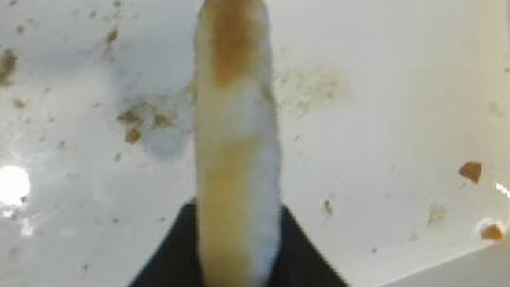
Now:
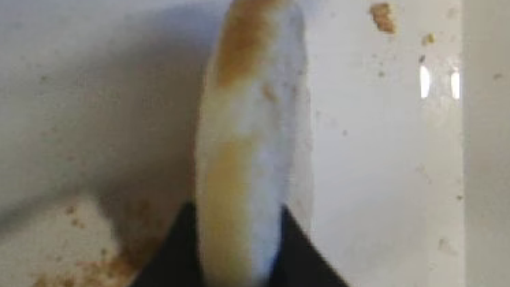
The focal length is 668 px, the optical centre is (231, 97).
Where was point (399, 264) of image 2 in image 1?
[455, 116]
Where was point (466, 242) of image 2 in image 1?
out of view
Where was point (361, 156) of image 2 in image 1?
[419, 25]
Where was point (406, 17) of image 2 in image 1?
out of view
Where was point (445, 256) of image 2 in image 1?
[496, 116]
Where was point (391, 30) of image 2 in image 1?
out of view
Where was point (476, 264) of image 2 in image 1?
out of view
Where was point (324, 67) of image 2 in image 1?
out of view
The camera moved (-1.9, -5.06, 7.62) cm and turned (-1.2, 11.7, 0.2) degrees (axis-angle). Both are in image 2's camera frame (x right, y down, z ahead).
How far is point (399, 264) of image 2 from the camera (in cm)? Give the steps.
Match in image 1: (455, 116)
Lens distortion: small
Without the rotation = (455, 116) rotated by (1.2, -11.7, -0.2) degrees = (311, 101)
Shift in y = 101 - 264 = -163 px
Pixels from centre = 101 - 97 = 4 px
Depth = (focal length × move down - pixels from centre × move ahead) / shift = (668 × (-5.06) - 4 × 7.62) / (-163) = (-3380.08 - 30.48) / (-163) = -3410.56 / (-163) = 20.9 cm
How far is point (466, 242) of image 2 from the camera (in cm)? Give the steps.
Match in image 1: out of view, so can't triangulate
Estimated depth ≈ 22.5 cm
